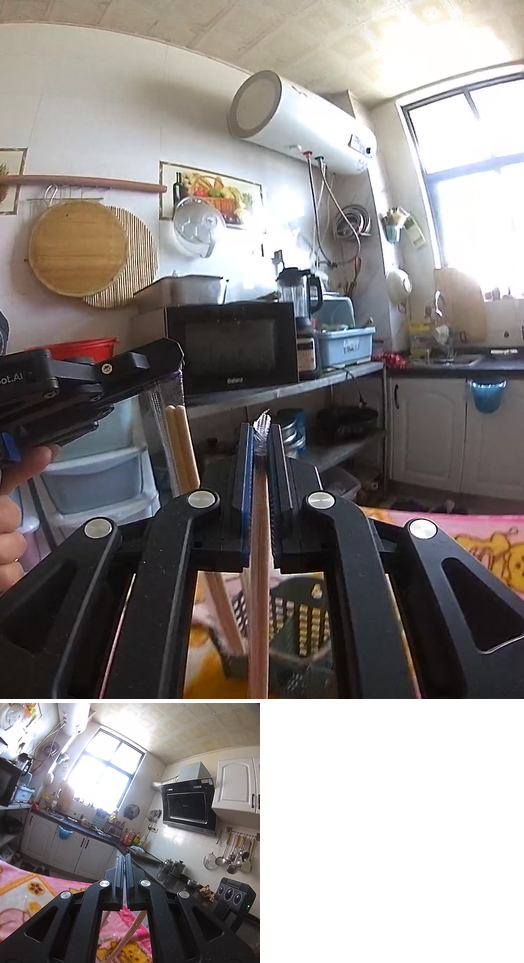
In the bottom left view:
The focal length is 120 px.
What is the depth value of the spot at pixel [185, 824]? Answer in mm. 1402 mm
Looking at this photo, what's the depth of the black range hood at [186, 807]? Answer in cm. 134.5 cm
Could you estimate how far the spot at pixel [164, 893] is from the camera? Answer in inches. 2.7 in
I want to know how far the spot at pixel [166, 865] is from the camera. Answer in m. 1.285 m
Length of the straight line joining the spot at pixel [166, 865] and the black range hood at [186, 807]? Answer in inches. 28.3 in
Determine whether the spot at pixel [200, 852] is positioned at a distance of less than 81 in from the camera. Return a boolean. true
